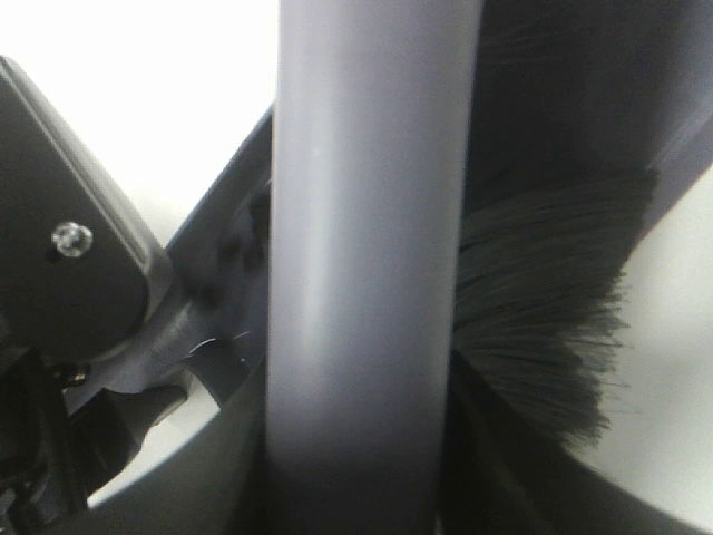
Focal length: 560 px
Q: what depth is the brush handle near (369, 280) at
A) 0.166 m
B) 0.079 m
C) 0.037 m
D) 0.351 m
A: B) 0.079 m
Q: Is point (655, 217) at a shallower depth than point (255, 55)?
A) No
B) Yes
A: B) Yes
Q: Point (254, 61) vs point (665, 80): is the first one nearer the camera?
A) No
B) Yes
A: A) No
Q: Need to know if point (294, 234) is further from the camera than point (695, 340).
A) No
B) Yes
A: A) No
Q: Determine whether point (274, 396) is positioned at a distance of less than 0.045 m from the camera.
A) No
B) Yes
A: A) No
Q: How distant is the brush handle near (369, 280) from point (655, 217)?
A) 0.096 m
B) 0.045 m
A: A) 0.096 m
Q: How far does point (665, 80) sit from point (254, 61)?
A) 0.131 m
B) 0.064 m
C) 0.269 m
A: A) 0.131 m
